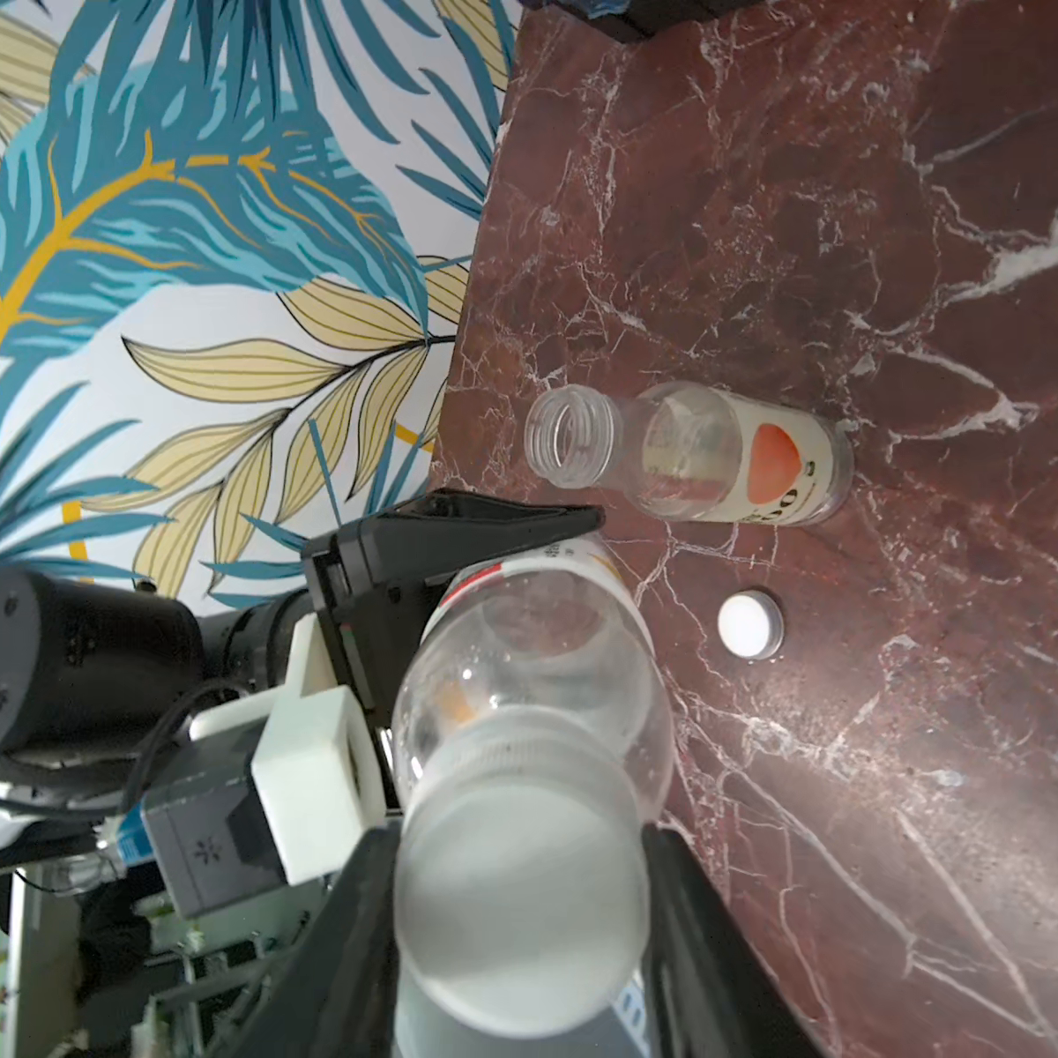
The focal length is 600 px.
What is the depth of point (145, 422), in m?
0.637
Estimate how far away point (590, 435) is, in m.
0.242
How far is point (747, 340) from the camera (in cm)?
40.1
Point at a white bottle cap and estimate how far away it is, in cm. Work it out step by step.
Pixel: (747, 622)
Edges: (718, 624), (783, 624)
Apparent size = 783 - 718 = 65 px
True size ≈ 4.0 cm
Distance from the camera = focal length · true size / apparent size = 600 · 4.0 / 65 = 36.9 cm
